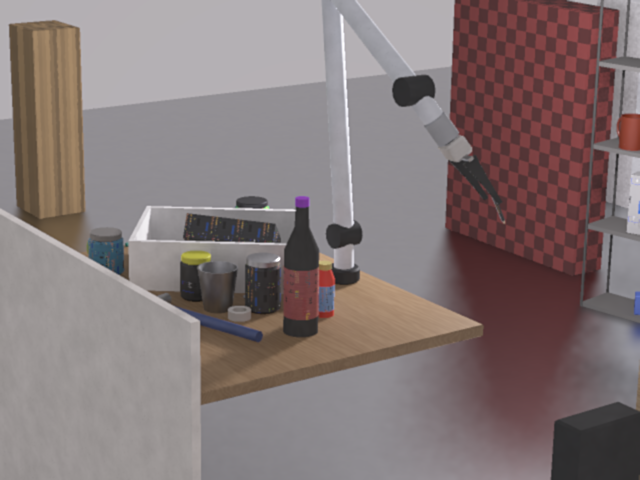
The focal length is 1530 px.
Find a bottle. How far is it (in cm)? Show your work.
Location: (301, 276)
Endpoints: (301, 196), (301, 337)
Apparent span = 337 − 196 = 141 px
Physical span ≈ 30.8 cm
Distance = focal length × physical span / apparent span = 1530 × 30.8 / 141 = 334.2 cm
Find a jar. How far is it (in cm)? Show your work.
Location: (263, 283)
Endpoints: (263, 253), (263, 313)
Apparent span = 313 − 253 = 60 px
Physical span ≈ 13.4 cm
Distance = focal length × physical span / apparent span = 1530 × 13.4 / 60 = 341.7 cm
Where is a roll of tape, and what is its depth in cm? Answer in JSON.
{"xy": [239, 313], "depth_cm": 337.9}
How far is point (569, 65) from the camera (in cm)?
553.6
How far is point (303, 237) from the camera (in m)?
3.245
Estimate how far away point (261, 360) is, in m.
3.162
